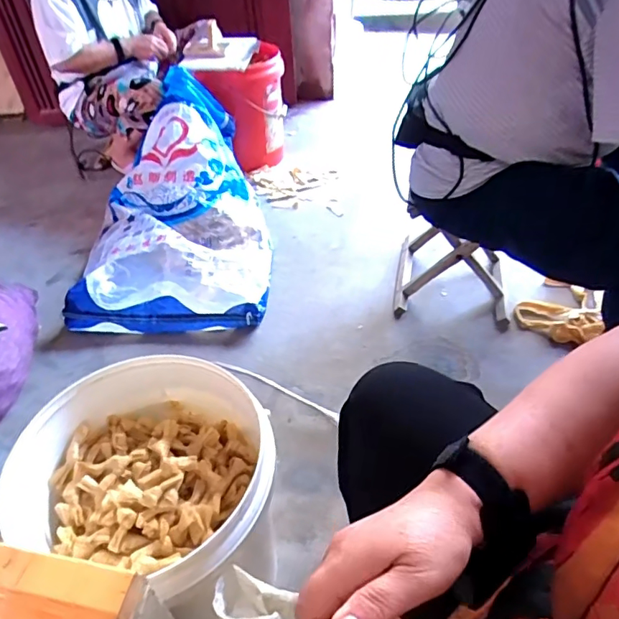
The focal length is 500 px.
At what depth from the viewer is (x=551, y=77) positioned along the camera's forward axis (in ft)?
2.292

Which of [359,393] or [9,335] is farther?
[9,335]

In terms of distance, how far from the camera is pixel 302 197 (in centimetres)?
164.1

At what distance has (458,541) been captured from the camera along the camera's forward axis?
0.948ft

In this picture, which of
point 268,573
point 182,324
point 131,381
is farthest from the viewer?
point 182,324

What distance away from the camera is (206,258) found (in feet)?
3.982

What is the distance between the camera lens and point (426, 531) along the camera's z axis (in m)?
0.288

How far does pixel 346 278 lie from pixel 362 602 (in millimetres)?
1070

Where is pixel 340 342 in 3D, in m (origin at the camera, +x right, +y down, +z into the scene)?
(0.071, 0.076, 1.133)

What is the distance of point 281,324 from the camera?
118.3 cm

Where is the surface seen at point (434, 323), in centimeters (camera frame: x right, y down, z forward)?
(29.5, 3.3, 117.4)

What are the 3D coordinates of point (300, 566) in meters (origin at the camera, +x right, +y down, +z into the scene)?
(-0.015, 0.415, 0.801)

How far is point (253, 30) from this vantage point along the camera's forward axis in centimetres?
203.6

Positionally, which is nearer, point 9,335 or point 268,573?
point 268,573

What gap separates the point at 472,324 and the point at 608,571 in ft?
3.248

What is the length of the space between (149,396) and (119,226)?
2.589 ft

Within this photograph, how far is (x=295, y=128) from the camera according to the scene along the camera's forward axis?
1994 mm

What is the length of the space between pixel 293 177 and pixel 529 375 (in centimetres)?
104.9

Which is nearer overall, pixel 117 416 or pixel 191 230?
pixel 117 416

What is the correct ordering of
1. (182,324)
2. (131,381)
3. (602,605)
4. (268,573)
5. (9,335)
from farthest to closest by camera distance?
1. (182,324)
2. (9,335)
3. (268,573)
4. (131,381)
5. (602,605)

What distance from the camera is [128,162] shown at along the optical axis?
1.785 metres

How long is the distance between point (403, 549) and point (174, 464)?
0.393 m

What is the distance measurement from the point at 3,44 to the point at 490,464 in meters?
2.472
